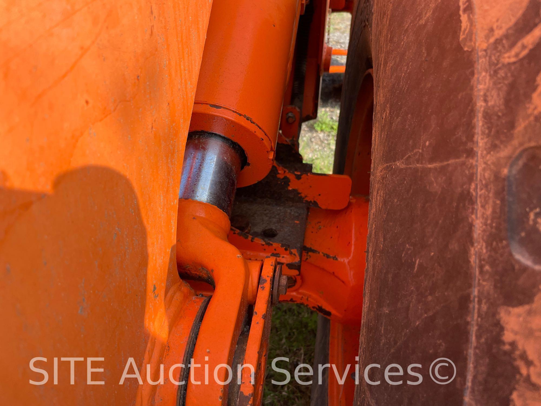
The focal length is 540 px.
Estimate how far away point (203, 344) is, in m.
0.590
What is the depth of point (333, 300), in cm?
89.0
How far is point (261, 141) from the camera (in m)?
0.767
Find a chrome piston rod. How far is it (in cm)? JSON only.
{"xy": [211, 170], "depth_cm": 74.4}
